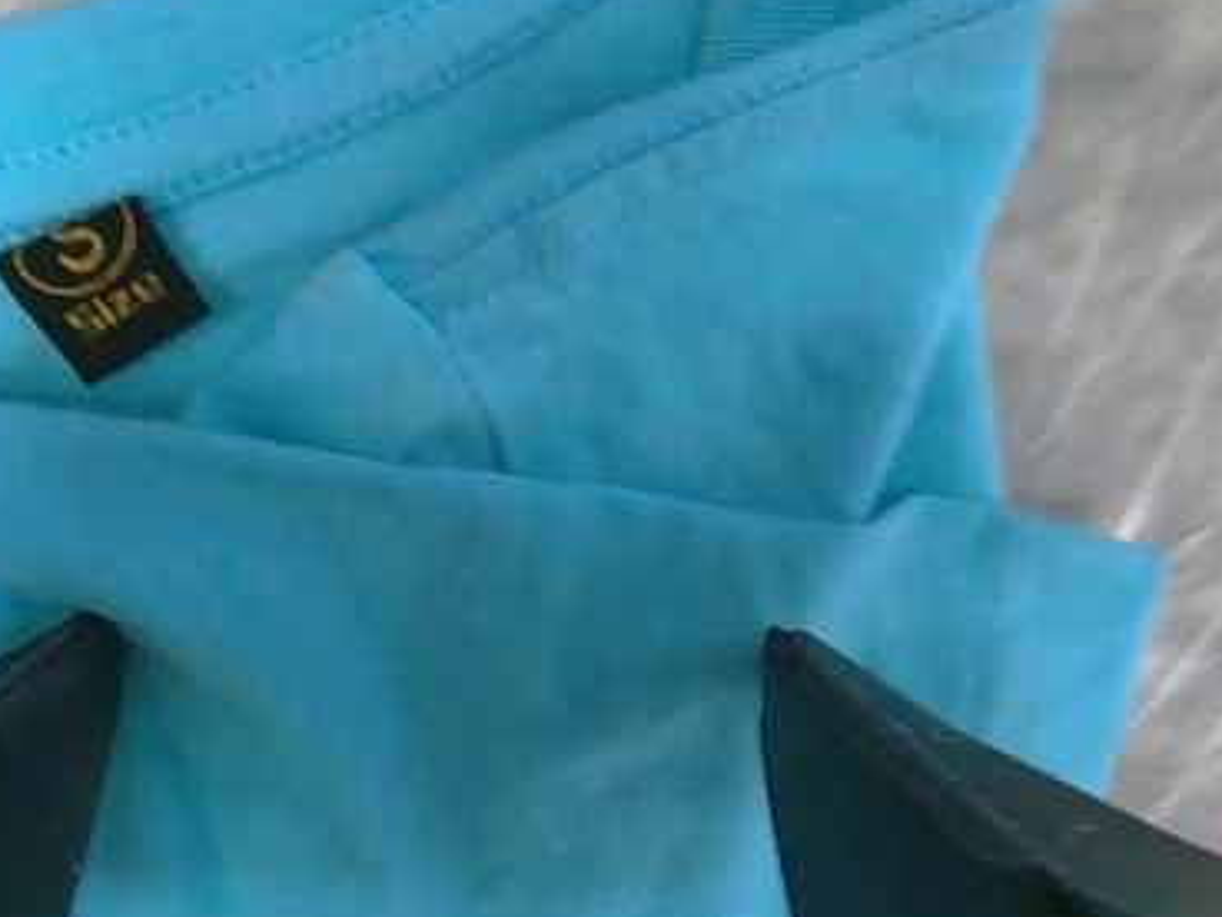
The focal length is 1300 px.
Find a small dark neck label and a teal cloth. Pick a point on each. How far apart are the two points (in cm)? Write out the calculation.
Small dark neck label: at (101, 280), depth ≈ 13.4 cm
Teal cloth: at (579, 164), depth ≈ 13.9 cm
Gap in the image plane ≈ 5.1 cm
Depth gap = 13.9 − 13.4 = 0.5 cm
Distance = √(gap in the image plane² + depth gap²) = √(5.1² + 0.5²) = 5.1 cm
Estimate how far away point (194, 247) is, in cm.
13.6
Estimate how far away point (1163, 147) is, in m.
0.165
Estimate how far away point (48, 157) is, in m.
0.130
